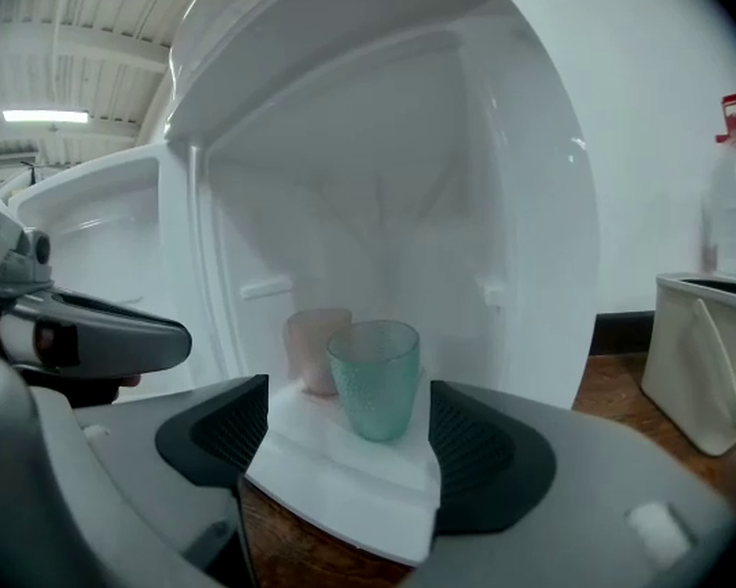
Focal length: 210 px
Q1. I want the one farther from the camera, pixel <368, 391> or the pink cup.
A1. pink cup

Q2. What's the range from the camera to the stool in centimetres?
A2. Can't see any stool

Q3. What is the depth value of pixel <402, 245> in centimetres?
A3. 26.1

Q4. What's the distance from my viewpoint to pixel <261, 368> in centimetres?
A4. 21.8

